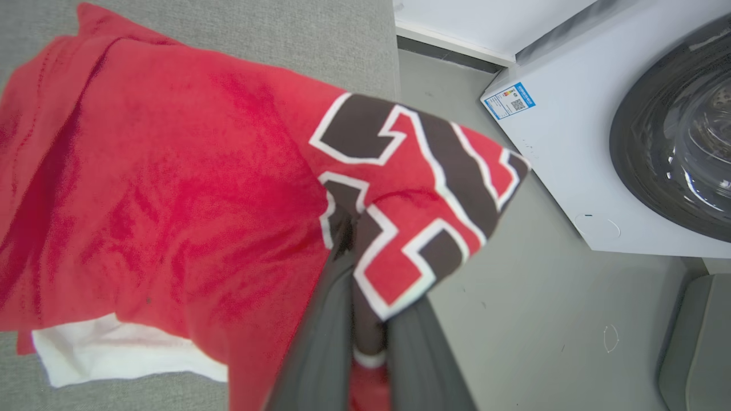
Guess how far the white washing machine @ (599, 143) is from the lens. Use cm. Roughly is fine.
Maybe 65 cm.

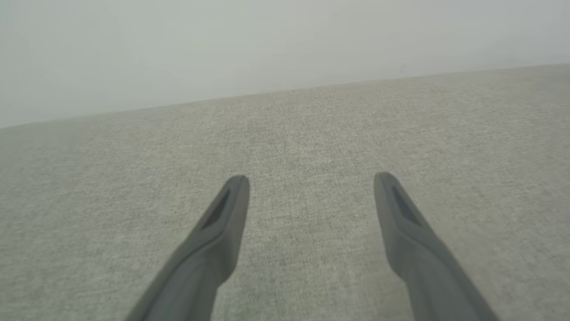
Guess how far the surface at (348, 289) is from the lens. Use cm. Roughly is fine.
Maybe 12 cm.

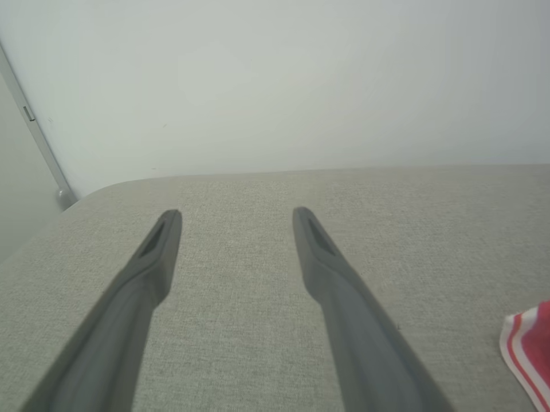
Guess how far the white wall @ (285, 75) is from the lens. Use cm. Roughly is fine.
Maybe 54 cm.

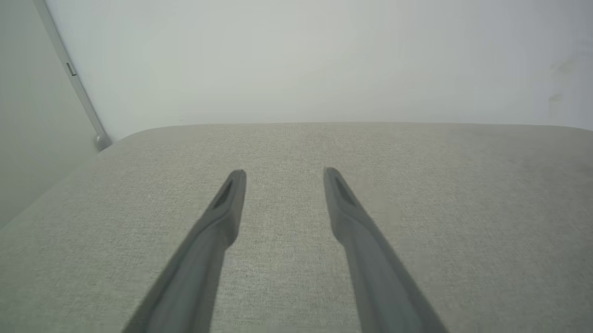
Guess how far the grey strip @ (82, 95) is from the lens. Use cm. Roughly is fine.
Maybe 67 cm.

